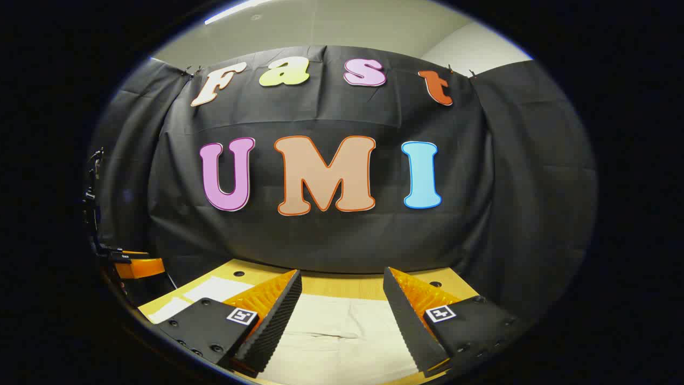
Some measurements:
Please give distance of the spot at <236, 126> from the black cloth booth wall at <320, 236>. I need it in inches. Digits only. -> 22.2
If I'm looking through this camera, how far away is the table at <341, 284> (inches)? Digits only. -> 22.1
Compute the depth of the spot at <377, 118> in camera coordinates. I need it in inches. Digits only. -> 22.7
